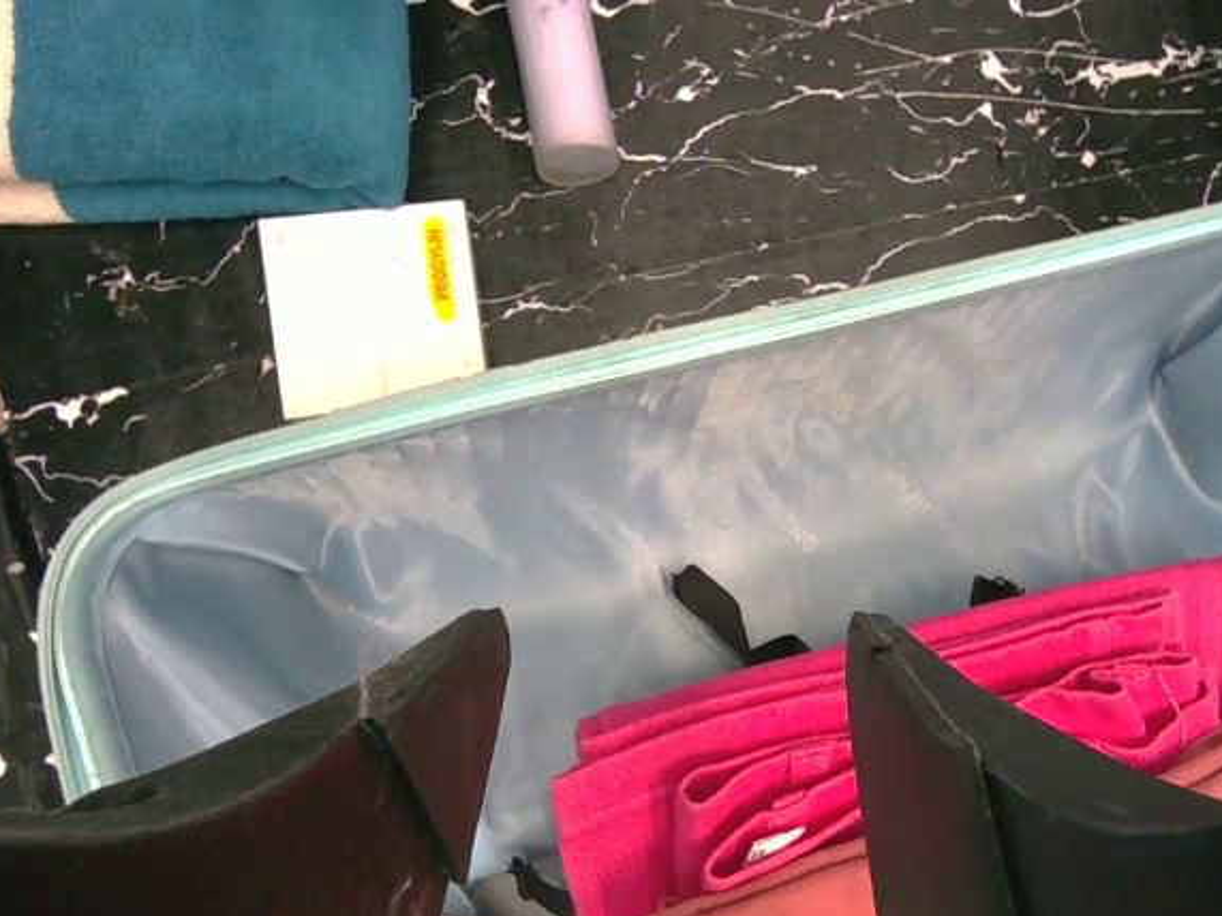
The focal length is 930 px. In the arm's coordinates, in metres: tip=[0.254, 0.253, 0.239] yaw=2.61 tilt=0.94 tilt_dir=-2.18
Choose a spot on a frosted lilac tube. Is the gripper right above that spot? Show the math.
Frosted lilac tube: at (555, 105)
Spot straight below the gripper: (633, 603)
Error right in the image ≈ -0.030 m
Error up in the image ≈ 0.184 m
Image right, in the arm's axes = (cos(yaw), sin(yaw)) = (cos(2.61), sin(2.61)) = (-0.862, 0.507)
Image up, in the arm's axes = (-sin(yaw), cos(yaw)) = (-0.507, -0.862)
Move = error right × image right + error up × image up = -0.030 × (-0.862, 0.507) + 0.184 × (-0.507, -0.862) = (-0.067, -0.174) m
Target = tip + move = (0.254, 0.253) + (-0.067, -0.174) = (0.187, 0.079) m
Length of the move = √((-0.067)² + (-0.174)²) = 0.186 m
Lined up (within 0.02 m)? 0.186 ≥ 0.02, so no
